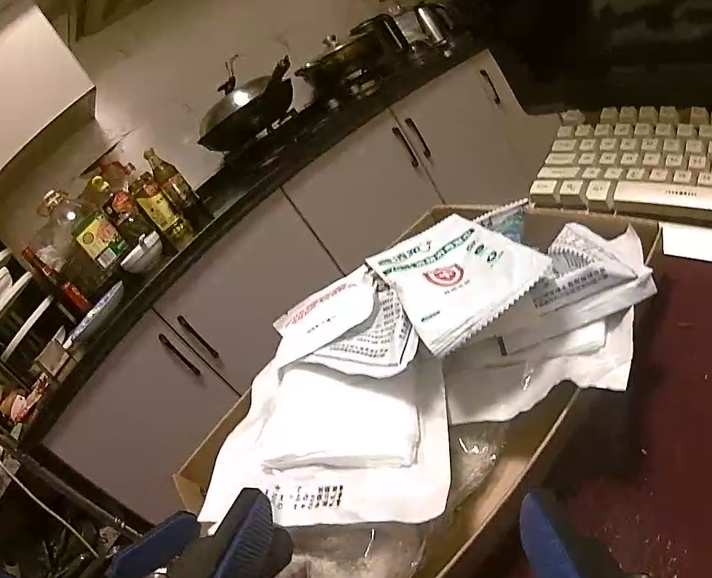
Question: the depth at the box at pixel [496, 511]?
(A) 57 centimeters
(B) 35 centimeters
(C) 13 centimeters
(D) 22 centimeters
Answer: (C) 13 centimeters

Question: Where along the depth axis is the green-print sachet at pixel [460, 282], counting from the camera?
(A) 39 centimeters
(B) 20 centimeters
Answer: (B) 20 centimeters

Question: What depth does the camera see the surface at [683, 79] at?
(A) 15 centimeters
(B) 47 centimeters
(C) 9 centimeters
(D) 27 centimeters
Answer: (D) 27 centimeters

Question: Determine whether the surface at [70, 224] is positioned at a distance of less than 65 centimeters from the camera.
(A) Yes
(B) No
Answer: (B) No

Question: Checking: how far is the surface at [449, 190] from my camera right now?
(A) 125 centimeters
(B) 32 centimeters
(C) 50 centimeters
(D) 79 centimeters
Answer: (A) 125 centimeters

